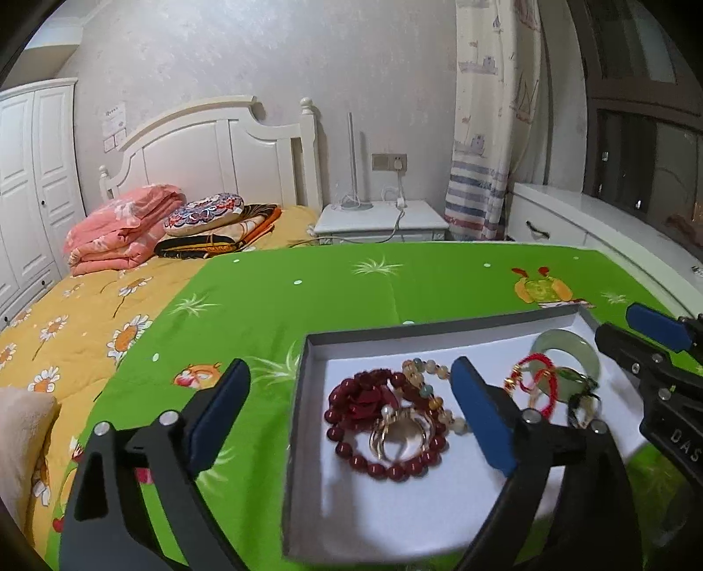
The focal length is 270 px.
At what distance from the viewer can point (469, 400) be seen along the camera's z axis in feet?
0.297

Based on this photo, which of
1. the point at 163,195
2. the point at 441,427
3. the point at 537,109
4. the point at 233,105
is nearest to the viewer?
the point at 441,427

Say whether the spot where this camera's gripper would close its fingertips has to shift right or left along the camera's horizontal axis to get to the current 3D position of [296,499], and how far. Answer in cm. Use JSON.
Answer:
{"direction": "left", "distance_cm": 2.9}

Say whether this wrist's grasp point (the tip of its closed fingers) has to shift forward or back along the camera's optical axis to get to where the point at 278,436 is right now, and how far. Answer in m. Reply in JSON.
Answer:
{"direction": "forward", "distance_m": 0.036}

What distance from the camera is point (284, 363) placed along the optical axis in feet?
0.748

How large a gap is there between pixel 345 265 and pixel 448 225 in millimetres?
744

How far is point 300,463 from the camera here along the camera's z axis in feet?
0.447

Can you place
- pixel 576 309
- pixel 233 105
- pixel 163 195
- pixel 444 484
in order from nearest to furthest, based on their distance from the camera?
pixel 444 484 → pixel 576 309 → pixel 233 105 → pixel 163 195

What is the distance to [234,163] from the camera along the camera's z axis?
3.887 ft

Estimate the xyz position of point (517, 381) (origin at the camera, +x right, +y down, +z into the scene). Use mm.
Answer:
(137, 76, 182)

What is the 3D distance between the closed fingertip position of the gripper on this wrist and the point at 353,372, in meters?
0.087

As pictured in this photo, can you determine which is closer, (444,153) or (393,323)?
(393,323)

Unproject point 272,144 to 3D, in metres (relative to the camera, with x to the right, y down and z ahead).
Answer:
(-0.375, -0.697, 1.139)

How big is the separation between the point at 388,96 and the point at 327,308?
1207 mm

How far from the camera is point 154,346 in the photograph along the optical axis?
246 millimetres

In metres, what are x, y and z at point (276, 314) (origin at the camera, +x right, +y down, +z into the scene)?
(-0.081, 0.028, 0.291)

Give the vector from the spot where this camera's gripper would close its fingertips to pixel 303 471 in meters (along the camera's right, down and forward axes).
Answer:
(-0.028, 0.076, 0.006)

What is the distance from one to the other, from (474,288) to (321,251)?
0.238m

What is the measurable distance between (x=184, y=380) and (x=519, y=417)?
254 millimetres

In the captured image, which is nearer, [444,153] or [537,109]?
[537,109]

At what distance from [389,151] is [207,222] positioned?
887 millimetres

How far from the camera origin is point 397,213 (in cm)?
109.8

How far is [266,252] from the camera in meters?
0.441

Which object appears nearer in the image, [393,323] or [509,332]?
[509,332]

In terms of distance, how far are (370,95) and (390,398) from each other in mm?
1316

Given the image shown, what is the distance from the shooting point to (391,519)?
0.111 metres

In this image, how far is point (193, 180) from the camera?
3.991ft
